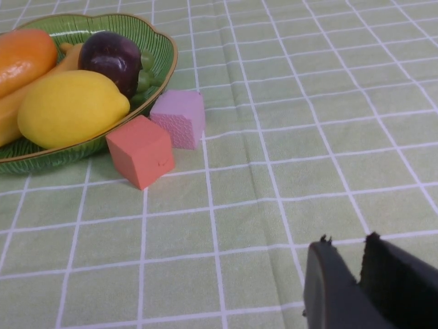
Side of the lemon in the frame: left.
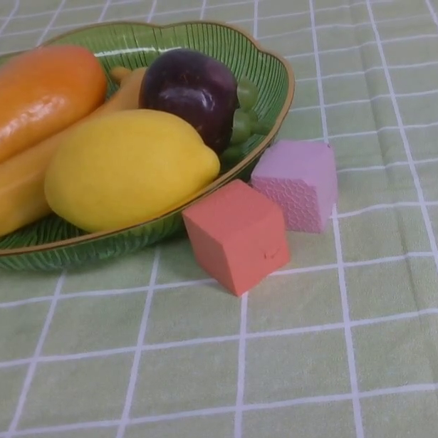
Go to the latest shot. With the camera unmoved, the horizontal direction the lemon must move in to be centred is right.
